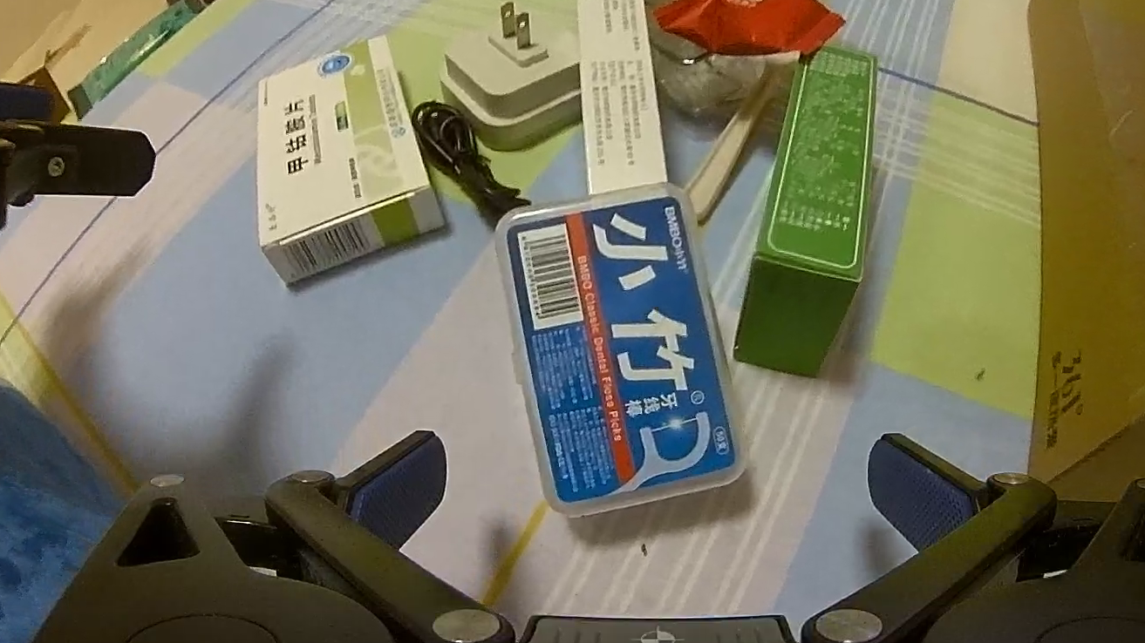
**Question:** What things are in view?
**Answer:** A dental floss pick case, a white and green medicine box, a green box, a long white box, a white plug adapter, a black cable and a red wrapper are on a cloth.

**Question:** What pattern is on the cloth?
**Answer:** Pastel checks and stripes

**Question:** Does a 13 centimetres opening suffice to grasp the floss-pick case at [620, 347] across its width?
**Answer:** yes

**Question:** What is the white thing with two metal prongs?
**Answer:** Charger

